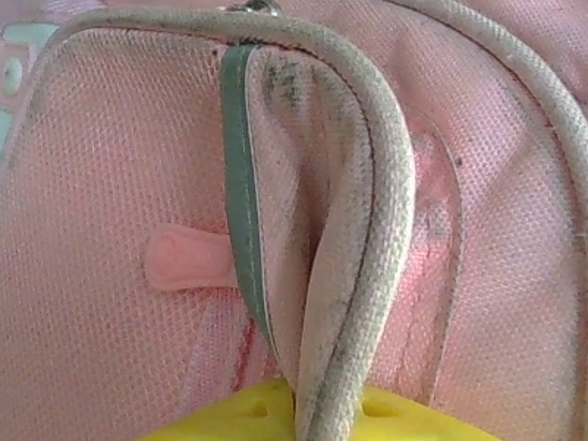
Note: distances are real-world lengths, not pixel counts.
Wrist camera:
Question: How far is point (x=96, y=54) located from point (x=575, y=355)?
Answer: Roughly 11 cm

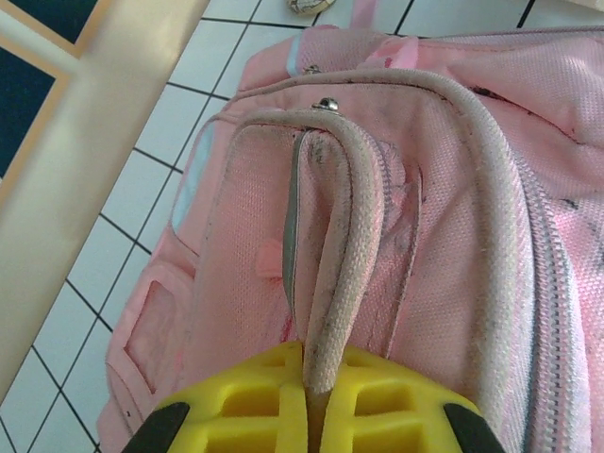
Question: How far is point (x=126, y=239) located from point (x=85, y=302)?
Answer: Roughly 10 cm

